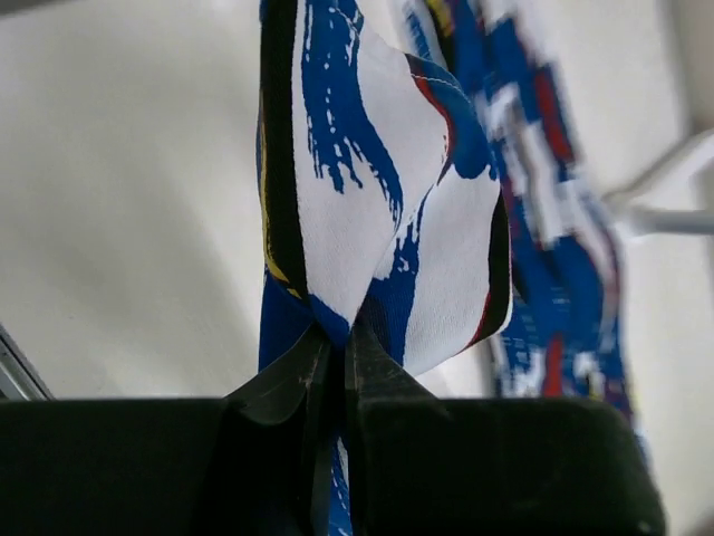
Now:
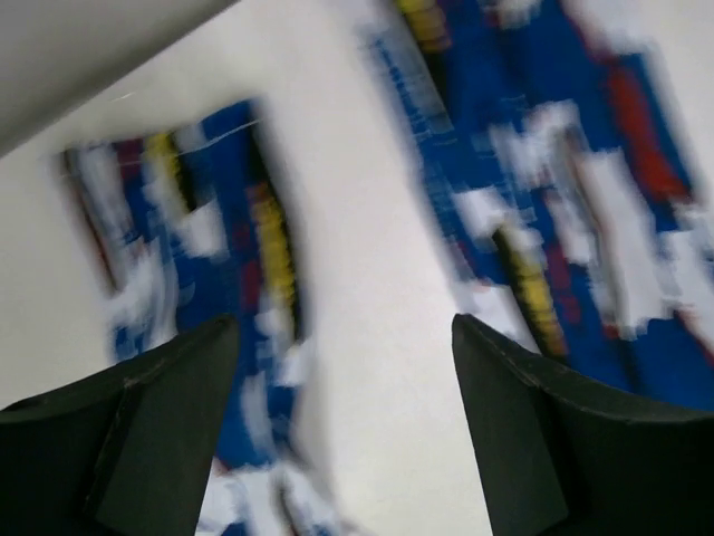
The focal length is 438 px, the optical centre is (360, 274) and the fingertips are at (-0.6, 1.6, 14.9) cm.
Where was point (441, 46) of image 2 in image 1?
[448, 29]
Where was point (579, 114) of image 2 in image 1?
[520, 93]
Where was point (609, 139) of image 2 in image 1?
[534, 114]
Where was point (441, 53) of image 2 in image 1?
[450, 31]
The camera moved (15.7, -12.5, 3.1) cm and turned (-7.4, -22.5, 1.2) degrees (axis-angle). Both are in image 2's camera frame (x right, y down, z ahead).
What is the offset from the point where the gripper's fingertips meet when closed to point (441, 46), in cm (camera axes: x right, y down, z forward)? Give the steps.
In image 1: (448, 29)
Lens distortion: small
With the camera's turn undone = (448, 29) rotated by (7.4, 22.5, -1.2) degrees = (667, -114)
Parallax in x = 667 - 441 = 226 px
Pixels from centre = 667 - 360 = 307 px
Depth = (focal length * move right - pixels from centre * move ahead) / parallax = (438 * 15.7 - 307 * 3.1) / 226 = (6876.6 - 951.7) / 226 = 5924.9 / 226 = 26.2 cm
Right of the camera ≈ 4.9 cm
Down from the camera ≈ -13.8 cm
Offset = (right, down, depth) - fingertips = (4.9, -13.8, 26.2) - (-0.6, 1.6, 14.9) = (5.5, -15.4, 11.3) cm
Would the fingertips close on that exact spot? no
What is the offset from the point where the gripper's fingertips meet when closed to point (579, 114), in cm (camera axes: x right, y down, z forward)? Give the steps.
In image 1: (520, 93)
Lens distortion: small
With the camera's turn undone = (520, 93) rotated by (7.4, 22.5, -1.2) degrees = (782, -50)
Parallax in x = 782 - 579 = 203 px
Pixels from centre = 782 - 360 = 422 px
Depth = (focal length * move right - pixels from centre * move ahead) / parallax = (438 * 15.7 - 422 * 3.1) / 203 = (6876.6 - 1308.2) / 203 = 5568.4 / 203 = 27.4 cm
Right of the camera ≈ 13.9 cm
Down from the camera ≈ -10.1 cm
Offset = (right, down, depth) - fingertips = (13.9, -10.1, 27.4) - (-0.6, 1.6, 14.9) = (14.5, -11.7, 12.5) cm
Would the fingertips close on that exact spot? no
